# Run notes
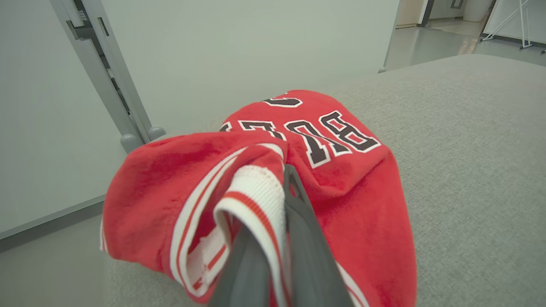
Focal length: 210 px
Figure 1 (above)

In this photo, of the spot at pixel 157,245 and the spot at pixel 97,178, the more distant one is the spot at pixel 97,178.
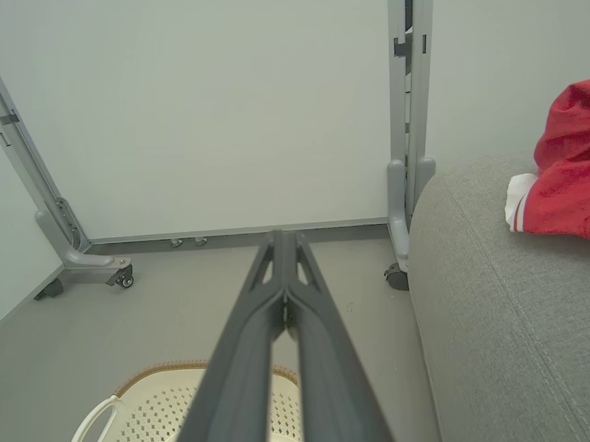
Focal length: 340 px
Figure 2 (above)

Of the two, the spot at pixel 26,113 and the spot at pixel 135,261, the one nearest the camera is the spot at pixel 26,113.
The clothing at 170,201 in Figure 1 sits 0.11 metres from the camera.
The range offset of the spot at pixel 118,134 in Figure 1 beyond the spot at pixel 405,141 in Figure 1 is 0.28 metres.
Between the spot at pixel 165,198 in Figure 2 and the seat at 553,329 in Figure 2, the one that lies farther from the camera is the spot at pixel 165,198 in Figure 2.
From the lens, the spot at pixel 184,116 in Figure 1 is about 0.59 metres away.
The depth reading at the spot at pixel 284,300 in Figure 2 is 0.08 metres.
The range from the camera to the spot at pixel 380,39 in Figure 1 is 0.82 metres.
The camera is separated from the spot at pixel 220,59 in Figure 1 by 0.56 metres.
